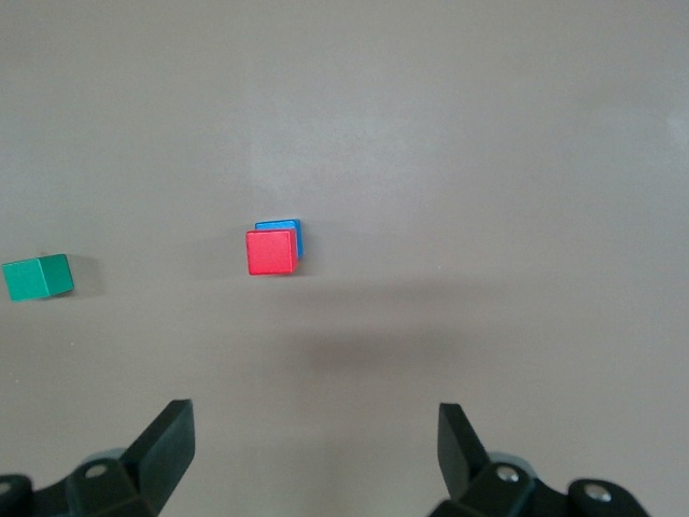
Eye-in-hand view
**Does the red block at (271, 248) lie on the left-hand or right-hand side of the gripper? Answer in JSON.**
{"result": "left"}

**Tool tip moves 20 centimeters along its heading. Still short of the red block at (271, 248) afterwards? Answer in JSON.**
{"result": true}

**Measure the sideways offset of the blue block at (287, 223) from the jaws. (Unit: centimetres) Answer in JSON. Positive means left.**
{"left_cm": 5.8}

**Robot, how far up or down in your own frame do you need to shift to line up with the blue block at (287, 223), in centimetres? Answer in JSON. Positive means up.**
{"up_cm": 6.4}

**How far away along the pointing direction is the blue block at (287, 223) from the gripper fingertips, in centimetres? Answer in JSON.**
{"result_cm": 35.5}

